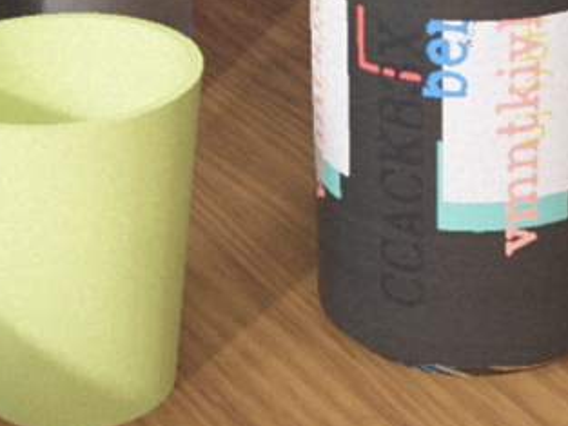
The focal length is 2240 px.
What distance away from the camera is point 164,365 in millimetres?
535

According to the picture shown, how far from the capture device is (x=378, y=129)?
0.520 meters

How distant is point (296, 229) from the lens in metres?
0.619

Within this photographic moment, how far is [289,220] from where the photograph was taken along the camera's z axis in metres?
0.624
